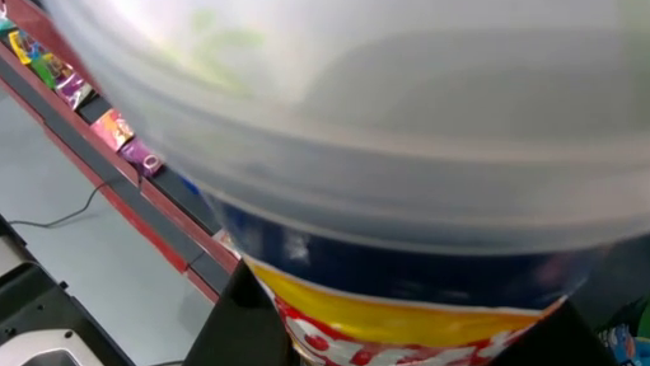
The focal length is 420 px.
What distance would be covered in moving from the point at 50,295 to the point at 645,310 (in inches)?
21.11

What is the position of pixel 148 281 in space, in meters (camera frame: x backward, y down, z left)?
(-1.239, 0.290, 0.515)

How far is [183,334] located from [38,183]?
759mm

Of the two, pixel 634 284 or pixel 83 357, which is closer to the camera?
pixel 634 284

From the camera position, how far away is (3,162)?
4.912 ft

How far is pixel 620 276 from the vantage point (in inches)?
10.92

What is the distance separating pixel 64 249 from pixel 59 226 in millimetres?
93

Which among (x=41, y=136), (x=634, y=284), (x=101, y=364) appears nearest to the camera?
(x=634, y=284)

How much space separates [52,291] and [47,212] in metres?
1.10

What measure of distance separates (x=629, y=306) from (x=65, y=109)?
111.6cm

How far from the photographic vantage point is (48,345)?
0.42 meters

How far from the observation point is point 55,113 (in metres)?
1.52

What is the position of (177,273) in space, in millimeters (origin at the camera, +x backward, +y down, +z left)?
(-1242, 269, 431)

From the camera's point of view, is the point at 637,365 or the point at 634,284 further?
the point at 634,284

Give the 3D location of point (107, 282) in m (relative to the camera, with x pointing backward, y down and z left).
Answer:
(-1.247, 0.294, 0.636)

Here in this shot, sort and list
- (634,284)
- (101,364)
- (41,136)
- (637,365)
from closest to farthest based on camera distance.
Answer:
(637,365), (634,284), (101,364), (41,136)

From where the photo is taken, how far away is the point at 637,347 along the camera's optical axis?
21.6cm

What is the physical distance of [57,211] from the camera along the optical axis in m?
1.39

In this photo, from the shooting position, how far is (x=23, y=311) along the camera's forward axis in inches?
17.71

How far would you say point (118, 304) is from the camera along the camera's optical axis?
1213 millimetres

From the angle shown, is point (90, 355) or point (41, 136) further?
point (41, 136)

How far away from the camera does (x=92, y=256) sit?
1298mm

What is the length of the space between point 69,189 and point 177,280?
0.52 m
